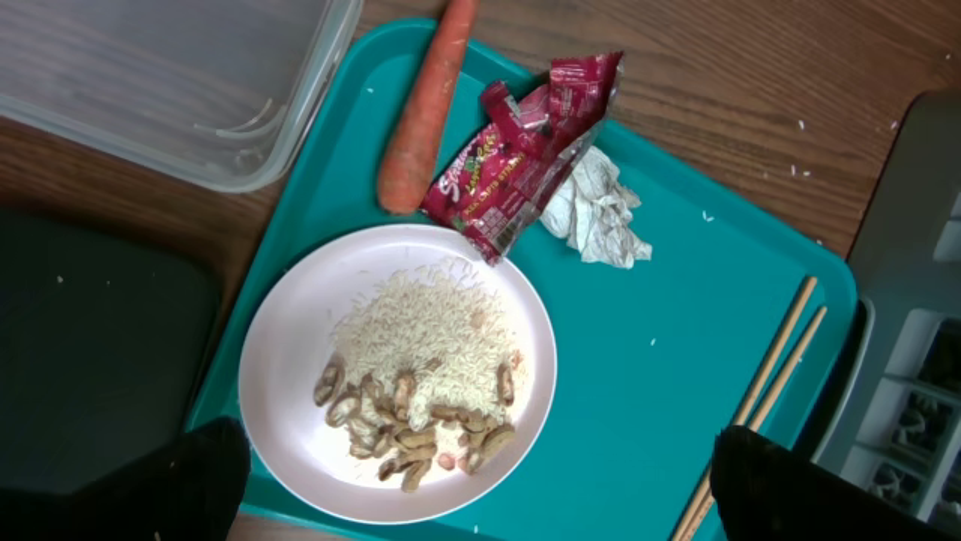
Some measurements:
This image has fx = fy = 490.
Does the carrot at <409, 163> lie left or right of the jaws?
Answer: Left.
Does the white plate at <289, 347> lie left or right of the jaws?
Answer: Left.
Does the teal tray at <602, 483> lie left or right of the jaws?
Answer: Right.
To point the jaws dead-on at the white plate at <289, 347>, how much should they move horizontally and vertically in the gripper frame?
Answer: Move 11.0 cm left and 9.0 cm down.
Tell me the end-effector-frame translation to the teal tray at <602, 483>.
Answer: Move the gripper 9.0 cm right, 22.6 cm down and 18.3 cm forward.
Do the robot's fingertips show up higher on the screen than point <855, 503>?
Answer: Yes.
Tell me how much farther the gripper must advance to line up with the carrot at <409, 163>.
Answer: I'd say 18.8 cm.
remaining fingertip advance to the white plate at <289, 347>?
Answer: 16.1 cm forward.
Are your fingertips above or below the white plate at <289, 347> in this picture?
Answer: In the picture, the fingertips are below the white plate at <289, 347>.
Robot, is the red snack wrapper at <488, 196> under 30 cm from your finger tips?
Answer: Yes.
